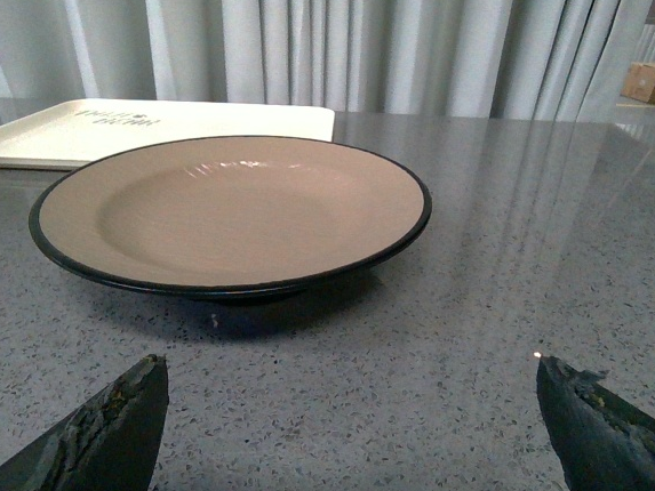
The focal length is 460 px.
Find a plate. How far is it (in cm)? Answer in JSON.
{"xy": [230, 211], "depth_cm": 31.7}
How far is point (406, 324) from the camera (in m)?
0.24
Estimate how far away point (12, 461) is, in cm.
6.6
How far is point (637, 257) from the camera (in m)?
0.31
